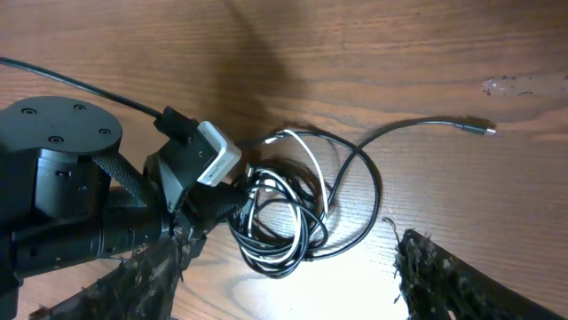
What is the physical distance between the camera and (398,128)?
0.286 m

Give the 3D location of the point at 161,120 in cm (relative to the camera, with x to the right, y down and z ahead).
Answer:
(-10.0, -3.2, 24.1)

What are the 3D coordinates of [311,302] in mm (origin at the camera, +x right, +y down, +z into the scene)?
(35, 170, 340)

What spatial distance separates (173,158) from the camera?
0.826 ft

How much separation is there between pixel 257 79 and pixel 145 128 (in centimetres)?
19.5

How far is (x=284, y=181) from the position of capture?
321mm

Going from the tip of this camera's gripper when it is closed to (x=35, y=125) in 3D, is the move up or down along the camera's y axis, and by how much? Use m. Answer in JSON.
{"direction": "up", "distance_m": 0.054}

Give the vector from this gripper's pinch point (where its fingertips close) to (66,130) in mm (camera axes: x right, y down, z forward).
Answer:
(-128, -52, 75)

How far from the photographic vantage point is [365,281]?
0.312 meters

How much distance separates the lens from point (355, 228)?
311mm

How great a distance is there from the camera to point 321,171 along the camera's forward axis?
0.321 meters

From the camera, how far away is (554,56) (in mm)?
235

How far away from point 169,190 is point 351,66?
0.217m

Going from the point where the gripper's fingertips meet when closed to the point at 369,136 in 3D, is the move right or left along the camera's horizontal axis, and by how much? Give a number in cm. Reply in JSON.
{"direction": "right", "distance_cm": 9.1}

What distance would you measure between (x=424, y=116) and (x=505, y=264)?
0.152 m

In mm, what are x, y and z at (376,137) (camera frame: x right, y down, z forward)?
(97, -22, 294)

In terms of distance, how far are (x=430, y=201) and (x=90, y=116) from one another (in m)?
0.295

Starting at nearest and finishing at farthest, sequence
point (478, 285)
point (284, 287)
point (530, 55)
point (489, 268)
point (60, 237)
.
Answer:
point (478, 285)
point (60, 237)
point (530, 55)
point (489, 268)
point (284, 287)

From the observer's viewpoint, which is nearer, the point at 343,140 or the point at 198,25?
the point at 343,140

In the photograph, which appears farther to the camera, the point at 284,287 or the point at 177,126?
the point at 284,287

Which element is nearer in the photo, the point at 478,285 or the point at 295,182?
the point at 478,285

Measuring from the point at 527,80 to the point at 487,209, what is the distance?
116 millimetres

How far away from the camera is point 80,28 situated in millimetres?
458

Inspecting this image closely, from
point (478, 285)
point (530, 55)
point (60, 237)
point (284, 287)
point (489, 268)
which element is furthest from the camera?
point (284, 287)

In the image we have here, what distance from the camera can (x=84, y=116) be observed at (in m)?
0.186

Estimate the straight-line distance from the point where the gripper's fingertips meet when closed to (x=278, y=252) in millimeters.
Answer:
255

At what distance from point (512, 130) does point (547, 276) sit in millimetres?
131
